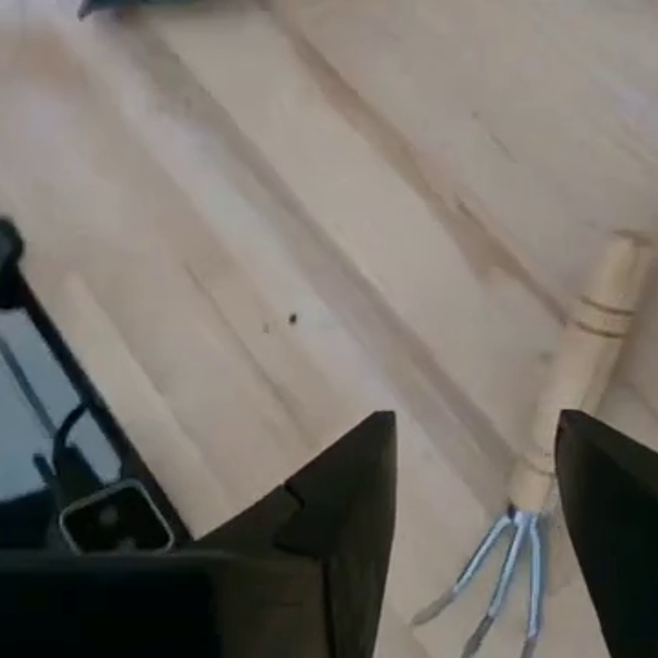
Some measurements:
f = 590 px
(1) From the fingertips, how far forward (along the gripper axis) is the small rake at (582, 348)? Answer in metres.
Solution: 0.073 m.
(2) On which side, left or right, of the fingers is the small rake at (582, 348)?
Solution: Right.
